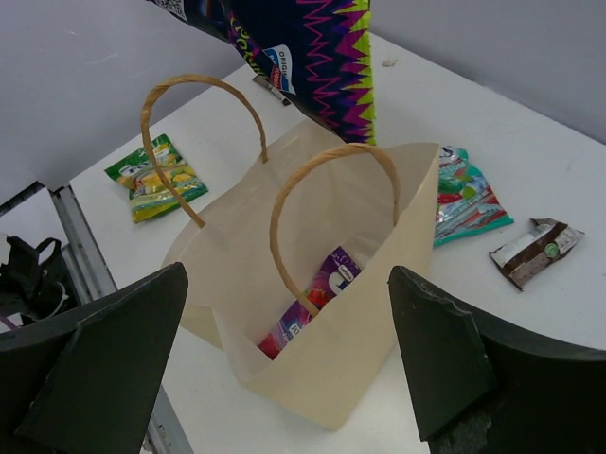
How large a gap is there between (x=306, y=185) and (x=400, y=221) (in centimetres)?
16.3

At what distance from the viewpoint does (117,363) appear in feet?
0.311

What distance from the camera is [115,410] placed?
9.4 centimetres

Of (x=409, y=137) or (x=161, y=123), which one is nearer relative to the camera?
(x=409, y=137)

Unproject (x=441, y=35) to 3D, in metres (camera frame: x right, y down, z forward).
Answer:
(0.250, -0.356, 0.663)

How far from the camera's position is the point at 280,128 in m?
0.707

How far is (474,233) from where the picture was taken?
1.638ft

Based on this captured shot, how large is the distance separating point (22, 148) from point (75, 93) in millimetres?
151

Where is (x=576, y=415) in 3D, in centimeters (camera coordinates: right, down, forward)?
(4.0, 2.7, 5.3)

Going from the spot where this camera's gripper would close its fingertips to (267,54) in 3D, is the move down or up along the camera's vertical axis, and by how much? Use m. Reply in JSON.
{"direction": "up", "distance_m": 0.108}

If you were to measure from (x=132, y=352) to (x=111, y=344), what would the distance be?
0.041 feet

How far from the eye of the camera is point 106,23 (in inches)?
26.66

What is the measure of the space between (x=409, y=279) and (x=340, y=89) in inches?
4.18

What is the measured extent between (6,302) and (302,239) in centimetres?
42.0

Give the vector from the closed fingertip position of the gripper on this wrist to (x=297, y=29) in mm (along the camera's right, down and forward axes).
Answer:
(4, -112, 24)

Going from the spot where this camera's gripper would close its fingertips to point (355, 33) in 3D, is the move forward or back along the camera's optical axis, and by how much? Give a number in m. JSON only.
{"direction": "forward", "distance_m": 0.020}

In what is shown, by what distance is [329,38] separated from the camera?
171 mm

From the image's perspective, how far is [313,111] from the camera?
0.651 ft

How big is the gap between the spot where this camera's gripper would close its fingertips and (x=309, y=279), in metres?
0.316

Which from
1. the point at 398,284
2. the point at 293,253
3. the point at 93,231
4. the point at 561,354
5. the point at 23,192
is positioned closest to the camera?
the point at 561,354

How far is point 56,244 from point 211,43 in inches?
20.65

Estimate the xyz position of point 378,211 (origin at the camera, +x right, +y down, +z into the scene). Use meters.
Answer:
(0.073, -0.021, 0.362)

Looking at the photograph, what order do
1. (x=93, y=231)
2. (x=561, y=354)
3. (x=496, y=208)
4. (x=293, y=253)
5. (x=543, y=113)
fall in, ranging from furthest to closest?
(x=93, y=231) > (x=543, y=113) > (x=496, y=208) > (x=293, y=253) > (x=561, y=354)

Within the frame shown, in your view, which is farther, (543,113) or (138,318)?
(543,113)

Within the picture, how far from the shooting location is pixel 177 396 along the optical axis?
48.5 cm

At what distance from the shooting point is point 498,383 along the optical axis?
6.8cm

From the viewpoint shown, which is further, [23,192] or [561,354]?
[23,192]
